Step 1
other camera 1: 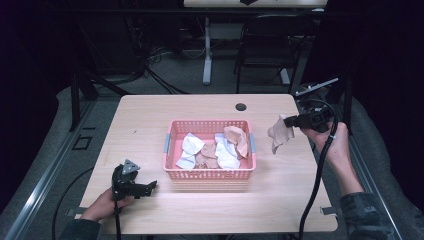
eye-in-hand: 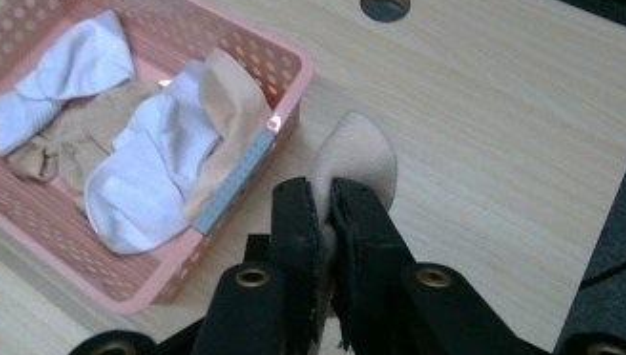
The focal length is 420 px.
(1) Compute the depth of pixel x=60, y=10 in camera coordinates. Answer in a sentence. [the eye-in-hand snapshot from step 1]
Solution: Its depth is about 39.5 centimetres.
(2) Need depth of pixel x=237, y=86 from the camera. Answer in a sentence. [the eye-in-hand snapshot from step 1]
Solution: Pixel x=237, y=86 sits about 29.6 centimetres away.
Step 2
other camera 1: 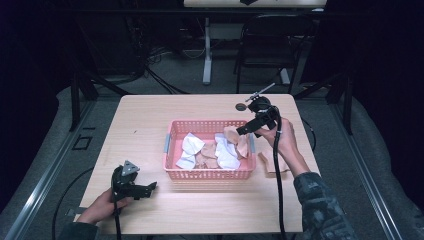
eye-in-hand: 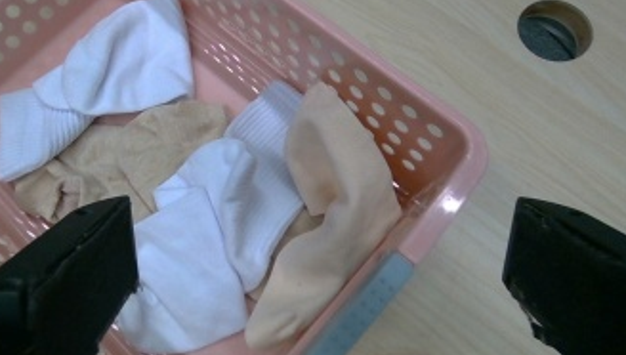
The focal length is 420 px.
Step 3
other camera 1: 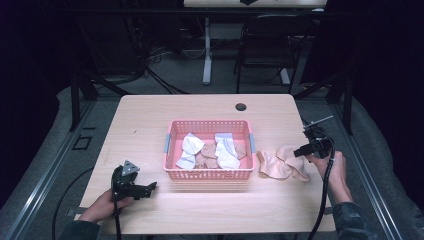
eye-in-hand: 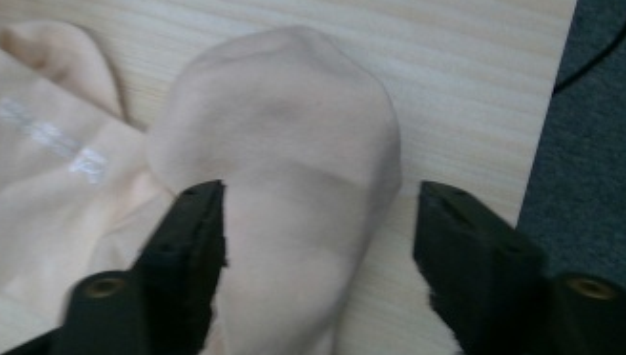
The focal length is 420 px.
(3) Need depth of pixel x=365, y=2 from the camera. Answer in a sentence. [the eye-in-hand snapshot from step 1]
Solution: I'd estimate 42.7 centimetres.
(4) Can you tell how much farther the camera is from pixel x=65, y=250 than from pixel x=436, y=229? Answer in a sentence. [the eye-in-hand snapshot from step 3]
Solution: That's about 7.0 centimetres.
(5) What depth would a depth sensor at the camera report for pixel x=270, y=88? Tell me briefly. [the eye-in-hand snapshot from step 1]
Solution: Somewhere near 35.2 centimetres.
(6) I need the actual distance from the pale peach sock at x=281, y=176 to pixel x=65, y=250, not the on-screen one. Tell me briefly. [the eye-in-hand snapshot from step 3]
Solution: Straight line: 9.3 centimetres.
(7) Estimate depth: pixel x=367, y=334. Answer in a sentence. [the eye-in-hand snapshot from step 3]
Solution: The depth is 15.9 centimetres.
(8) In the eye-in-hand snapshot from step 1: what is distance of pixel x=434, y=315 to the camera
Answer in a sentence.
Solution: I'd say 6.2 centimetres.
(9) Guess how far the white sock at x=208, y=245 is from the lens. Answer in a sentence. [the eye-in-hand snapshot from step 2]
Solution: I'd say 22.9 centimetres.
